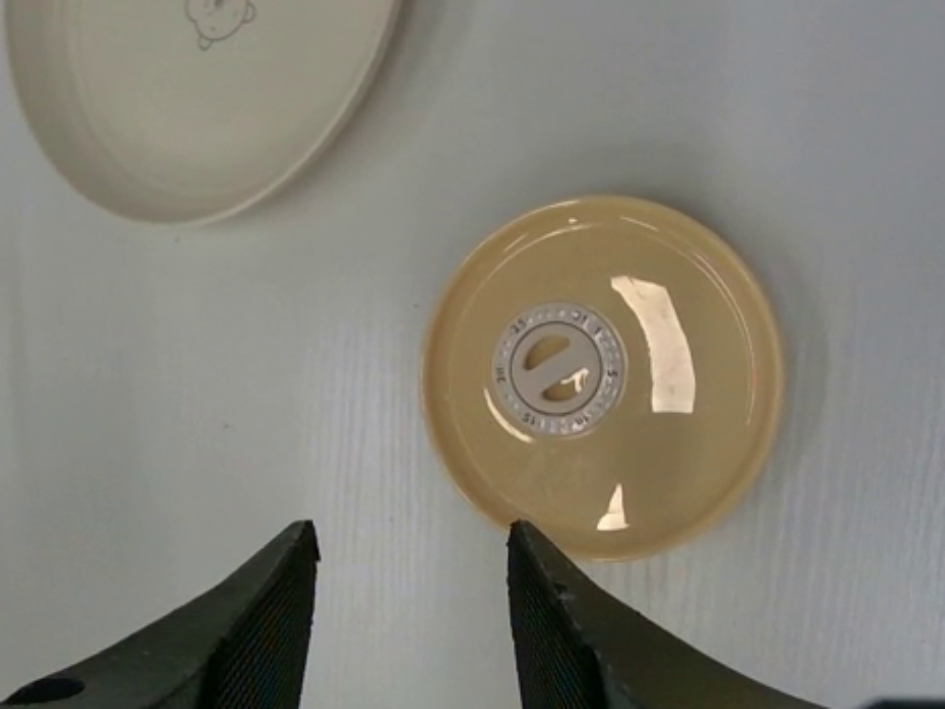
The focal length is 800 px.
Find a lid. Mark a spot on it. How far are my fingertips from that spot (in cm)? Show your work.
Where the fingertips would meet: at (406, 533), depth ≈ 14.9 cm
Lid: at (604, 374), depth ≈ 25.2 cm
Ahead = object depth - fingertip depth = 25.2 - 14.9 = 10.3 cm
Right of the fingertips ≈ 6.0 cm
Down from the fingertips ≈ -3.6 cm
Straight-line distance = √(ahead² + right² + down²) = √(10.3² + 6.0² + (-3.6)²) = 12.5 cm
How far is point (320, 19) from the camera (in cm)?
29.5
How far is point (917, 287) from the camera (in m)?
0.221
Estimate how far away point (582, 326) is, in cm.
25.3
